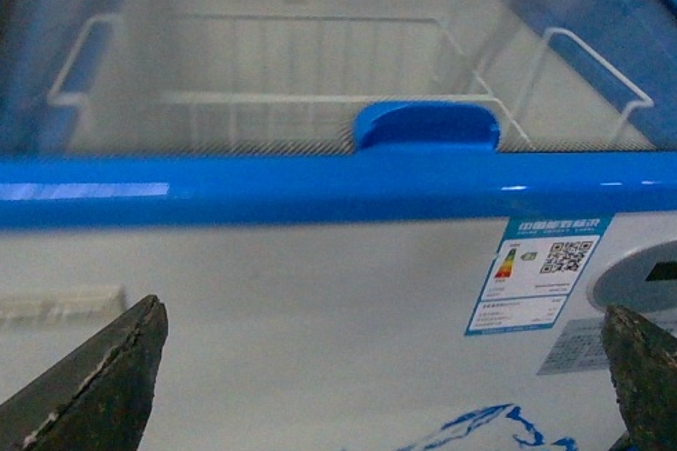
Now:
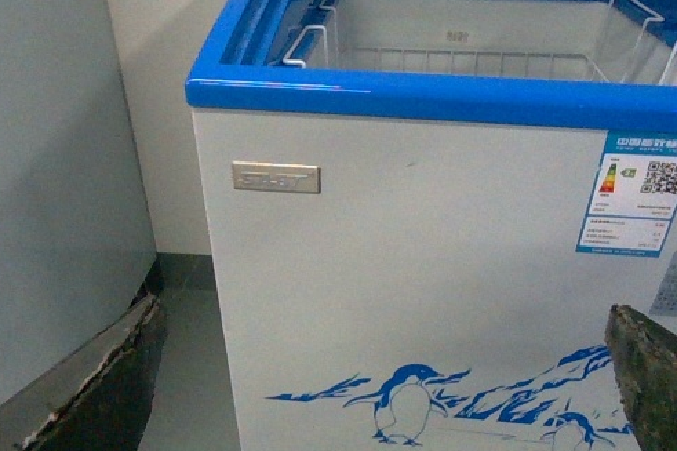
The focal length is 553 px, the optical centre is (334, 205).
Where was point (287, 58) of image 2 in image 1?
[58, 90]
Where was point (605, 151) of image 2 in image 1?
[505, 237]
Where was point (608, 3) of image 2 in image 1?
out of view
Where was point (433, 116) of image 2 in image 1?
[284, 218]
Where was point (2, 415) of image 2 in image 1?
on the gripper
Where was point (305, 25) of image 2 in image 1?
[88, 16]
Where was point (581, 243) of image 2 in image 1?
[470, 327]
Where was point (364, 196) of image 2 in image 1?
[196, 312]
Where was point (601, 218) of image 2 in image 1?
[495, 302]
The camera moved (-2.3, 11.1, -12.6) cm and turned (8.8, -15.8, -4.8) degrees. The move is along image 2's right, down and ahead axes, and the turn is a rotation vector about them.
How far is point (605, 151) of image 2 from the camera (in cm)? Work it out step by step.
Same point in image 1: (505, 237)
Lens distortion: small
Corrected for the turn = (505, 237) rotated by (-8.8, 15.8, 4.8) degrees = (692, 359)
Shift in y = 359 - 151 = 208 px
Pixels from centre = 359 - 205 = 154 px
Depth = (focal length * move down - pixels from centre * move ahead) / shift = (553 * 11.1 - 154 * (-12.6)) / 208 = (6138.3 - (-1940.4)) / 208 = 8078.7 / 208 = 38.8 cm
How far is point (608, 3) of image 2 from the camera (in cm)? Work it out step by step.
Same point in image 1: out of view, so can't triangulate
Depth by eye: about 80.2 cm
